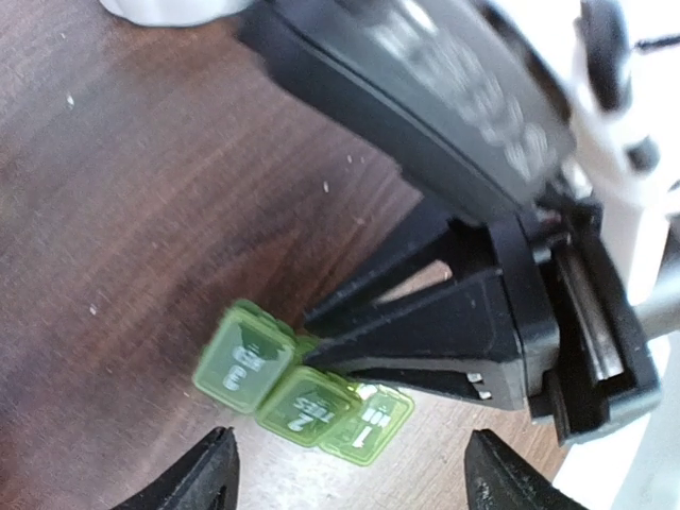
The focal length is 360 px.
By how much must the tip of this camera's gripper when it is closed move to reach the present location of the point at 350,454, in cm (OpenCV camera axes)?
(-0.1, 2.7, 4.5)

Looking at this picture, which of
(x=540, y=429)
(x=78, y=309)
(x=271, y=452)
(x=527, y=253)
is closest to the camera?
(x=527, y=253)

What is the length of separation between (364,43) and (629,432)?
41.1 centimetres

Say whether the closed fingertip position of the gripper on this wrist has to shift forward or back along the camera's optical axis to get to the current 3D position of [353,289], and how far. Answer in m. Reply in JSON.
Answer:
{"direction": "forward", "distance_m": 0.031}

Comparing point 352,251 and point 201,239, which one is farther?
point 352,251

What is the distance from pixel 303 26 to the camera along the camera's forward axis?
0.030m

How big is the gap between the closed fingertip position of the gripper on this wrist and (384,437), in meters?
0.055

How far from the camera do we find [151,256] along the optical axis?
0.148m

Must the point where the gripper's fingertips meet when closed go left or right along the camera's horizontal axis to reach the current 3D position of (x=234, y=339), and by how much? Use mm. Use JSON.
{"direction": "left", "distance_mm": 42}

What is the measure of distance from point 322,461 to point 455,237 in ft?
0.426

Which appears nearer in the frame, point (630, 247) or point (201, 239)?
point (630, 247)

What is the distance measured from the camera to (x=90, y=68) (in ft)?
0.466

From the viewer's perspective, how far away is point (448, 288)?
0.308 ft

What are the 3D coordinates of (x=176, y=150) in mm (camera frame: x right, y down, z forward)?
(-85, -57, 157)

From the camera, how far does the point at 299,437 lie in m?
0.131

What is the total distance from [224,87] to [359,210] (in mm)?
100

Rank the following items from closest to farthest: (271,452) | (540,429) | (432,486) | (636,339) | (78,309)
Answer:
(636,339) → (78,309) → (271,452) → (432,486) → (540,429)

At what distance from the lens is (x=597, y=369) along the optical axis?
66 mm

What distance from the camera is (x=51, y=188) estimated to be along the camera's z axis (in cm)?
13.1

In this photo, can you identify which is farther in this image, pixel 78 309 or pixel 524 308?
pixel 78 309

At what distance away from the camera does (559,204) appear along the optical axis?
0.281ft

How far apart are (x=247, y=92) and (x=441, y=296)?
0.151 meters

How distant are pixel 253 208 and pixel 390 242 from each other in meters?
0.080

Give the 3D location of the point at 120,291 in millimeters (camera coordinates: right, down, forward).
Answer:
(-104, 12, 141)

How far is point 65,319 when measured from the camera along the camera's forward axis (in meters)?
0.129

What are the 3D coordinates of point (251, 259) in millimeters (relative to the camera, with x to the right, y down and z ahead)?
(-46, -3, 164)

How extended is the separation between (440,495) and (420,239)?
167mm
